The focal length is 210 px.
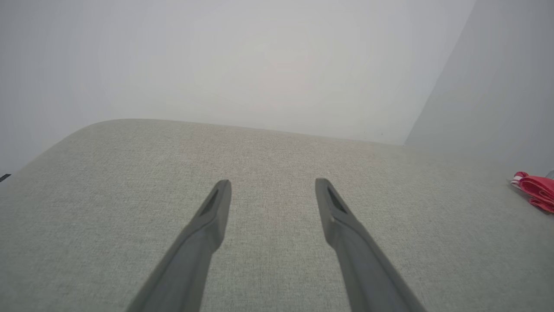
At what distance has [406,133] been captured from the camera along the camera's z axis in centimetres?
72.9

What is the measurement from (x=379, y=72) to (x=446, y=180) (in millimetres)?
371

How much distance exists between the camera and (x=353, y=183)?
0.321 m

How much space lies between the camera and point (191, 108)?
62.4 centimetres

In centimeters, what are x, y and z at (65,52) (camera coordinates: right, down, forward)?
(-55.4, -24.7, 52.6)

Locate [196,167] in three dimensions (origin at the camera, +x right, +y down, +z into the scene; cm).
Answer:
(-11.7, 2.9, 30.9)

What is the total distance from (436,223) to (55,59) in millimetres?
906

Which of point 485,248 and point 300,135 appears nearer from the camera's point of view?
point 485,248

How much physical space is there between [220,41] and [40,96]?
549mm

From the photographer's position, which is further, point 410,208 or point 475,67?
point 475,67

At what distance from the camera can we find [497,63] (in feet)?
2.049

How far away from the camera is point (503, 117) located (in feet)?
2.335

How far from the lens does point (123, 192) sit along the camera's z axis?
0.255m

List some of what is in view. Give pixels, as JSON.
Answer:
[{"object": "garment", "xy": [534, 190]}]

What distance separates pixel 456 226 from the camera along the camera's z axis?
0.277 metres

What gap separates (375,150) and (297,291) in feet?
1.122

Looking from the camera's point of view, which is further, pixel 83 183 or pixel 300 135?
pixel 300 135

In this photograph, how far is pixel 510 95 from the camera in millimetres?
678
